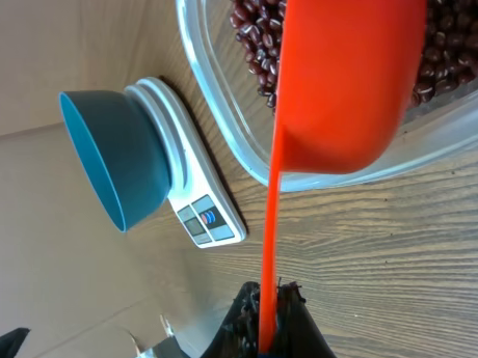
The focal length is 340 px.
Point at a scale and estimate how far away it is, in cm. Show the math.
Position in the image: (200, 199)
Edge pixels: (139, 80), (223, 245)
Size in pixels = √((223 - 139)² + (245 - 80)²) = 185 px
Actual size ≈ 21.4 cm
Depth = focal length · actual size / size in pixels = 340 · 21.4 / 185 = 39.3 cm
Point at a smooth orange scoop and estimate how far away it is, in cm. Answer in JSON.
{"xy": [352, 37], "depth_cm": 8.3}
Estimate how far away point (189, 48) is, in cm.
16.7
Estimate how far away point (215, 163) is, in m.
0.370
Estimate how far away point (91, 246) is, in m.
1.036
